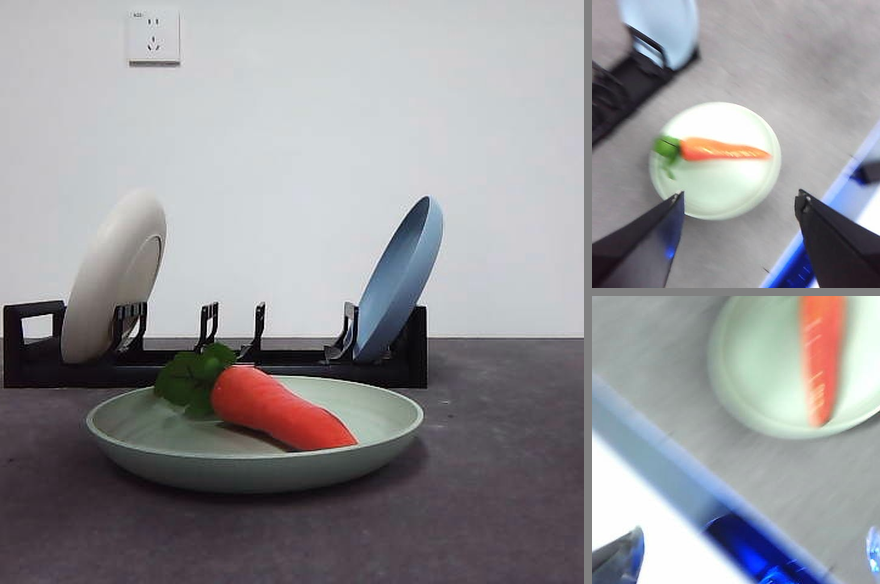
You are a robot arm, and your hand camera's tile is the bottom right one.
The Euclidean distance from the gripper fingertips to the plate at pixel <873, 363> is 268 mm.
